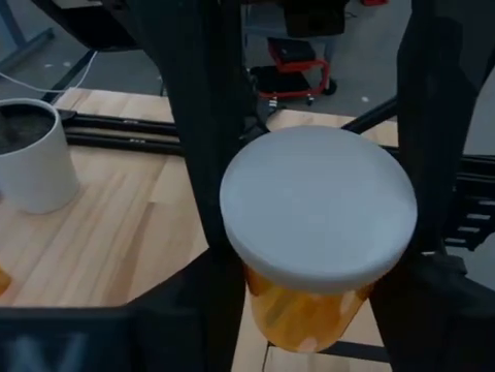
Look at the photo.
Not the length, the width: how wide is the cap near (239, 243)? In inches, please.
1.8
